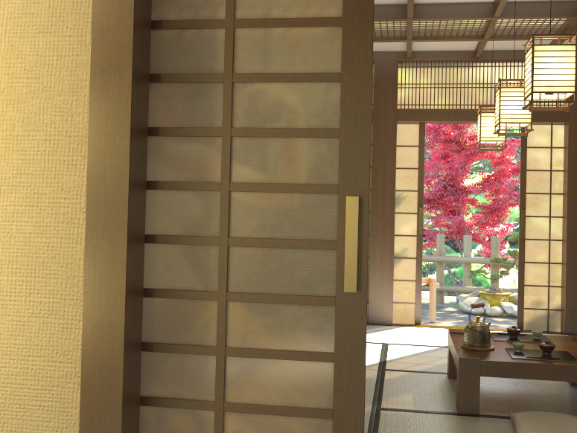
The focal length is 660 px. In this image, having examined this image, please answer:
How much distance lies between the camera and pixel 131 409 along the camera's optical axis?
6.98 ft

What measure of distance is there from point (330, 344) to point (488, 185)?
892 centimetres

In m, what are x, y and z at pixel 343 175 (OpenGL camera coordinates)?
(0.18, 0.13, -2.11)

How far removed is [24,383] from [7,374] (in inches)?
2.6

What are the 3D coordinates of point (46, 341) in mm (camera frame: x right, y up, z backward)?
(-777, -400, -2156)

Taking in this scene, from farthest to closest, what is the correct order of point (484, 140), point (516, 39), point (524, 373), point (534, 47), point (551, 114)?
point (551, 114) → point (516, 39) → point (484, 140) → point (524, 373) → point (534, 47)

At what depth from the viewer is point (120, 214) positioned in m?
2.05

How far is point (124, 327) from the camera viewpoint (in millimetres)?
2057

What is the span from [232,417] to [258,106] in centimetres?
102

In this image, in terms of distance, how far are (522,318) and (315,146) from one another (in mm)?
5705

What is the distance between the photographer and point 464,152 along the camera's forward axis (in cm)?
971

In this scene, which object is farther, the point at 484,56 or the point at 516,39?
the point at 484,56

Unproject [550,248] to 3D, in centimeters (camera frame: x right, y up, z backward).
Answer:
(283, -34, -707)

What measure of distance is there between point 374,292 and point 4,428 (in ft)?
17.5

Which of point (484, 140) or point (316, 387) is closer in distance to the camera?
point (316, 387)

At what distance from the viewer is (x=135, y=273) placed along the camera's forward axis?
2.12 metres

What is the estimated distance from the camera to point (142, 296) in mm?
2187

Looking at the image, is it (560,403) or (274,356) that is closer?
(274,356)

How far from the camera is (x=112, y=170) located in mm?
2061

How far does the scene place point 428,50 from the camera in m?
7.05

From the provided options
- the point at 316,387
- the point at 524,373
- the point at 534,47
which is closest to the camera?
the point at 316,387

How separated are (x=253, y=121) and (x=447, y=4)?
3.99 m

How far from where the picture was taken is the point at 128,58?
2048mm
